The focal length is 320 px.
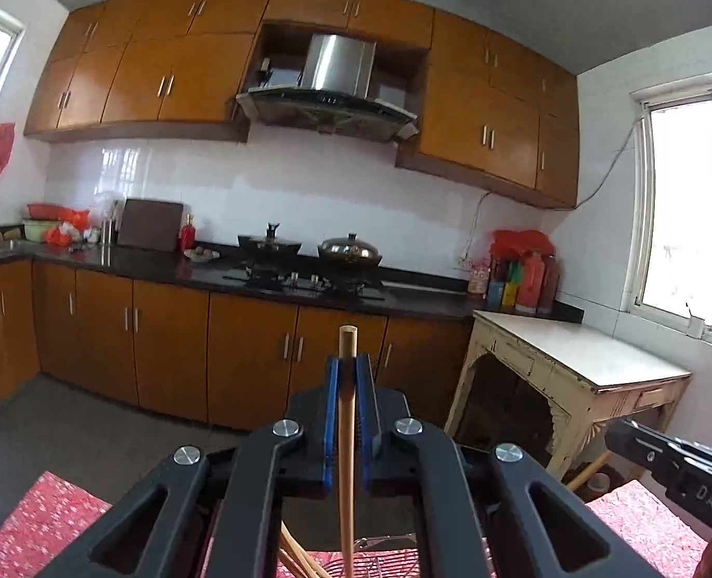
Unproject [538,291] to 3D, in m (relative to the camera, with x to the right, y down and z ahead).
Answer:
(1.056, 0.019, 1.646)

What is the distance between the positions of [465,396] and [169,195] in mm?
1940

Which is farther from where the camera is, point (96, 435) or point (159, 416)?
point (159, 416)

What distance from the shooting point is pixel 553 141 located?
1.516m

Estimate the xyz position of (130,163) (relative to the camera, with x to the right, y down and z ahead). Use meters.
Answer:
(-1.411, -0.781, 1.534)

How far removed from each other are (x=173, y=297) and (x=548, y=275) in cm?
197.1

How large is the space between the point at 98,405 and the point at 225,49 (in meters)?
1.929

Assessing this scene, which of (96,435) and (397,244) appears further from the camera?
(397,244)

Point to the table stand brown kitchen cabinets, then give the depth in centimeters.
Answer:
(167, 342), 122.3 centimeters

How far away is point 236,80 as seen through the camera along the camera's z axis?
122.5 cm

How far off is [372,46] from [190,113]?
0.997m

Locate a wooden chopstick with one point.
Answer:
[347,472]

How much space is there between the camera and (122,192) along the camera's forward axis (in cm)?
155.7

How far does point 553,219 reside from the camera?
1.846 m

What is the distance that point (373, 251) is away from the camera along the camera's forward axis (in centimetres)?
152.6

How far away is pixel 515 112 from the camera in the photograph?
1.449 m

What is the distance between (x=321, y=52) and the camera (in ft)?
4.275

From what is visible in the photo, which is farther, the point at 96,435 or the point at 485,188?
the point at 485,188

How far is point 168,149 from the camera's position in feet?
5.135
